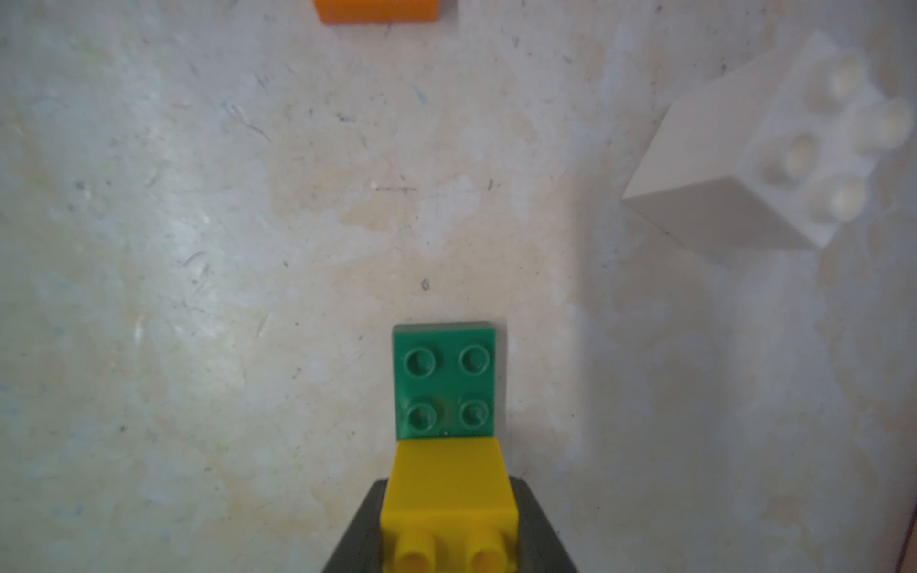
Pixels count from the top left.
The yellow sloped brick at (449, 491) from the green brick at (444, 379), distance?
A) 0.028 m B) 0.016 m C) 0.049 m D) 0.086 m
A
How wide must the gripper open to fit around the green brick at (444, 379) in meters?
0.030 m
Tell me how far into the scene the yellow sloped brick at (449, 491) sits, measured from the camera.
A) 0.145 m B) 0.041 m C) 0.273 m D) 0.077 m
D
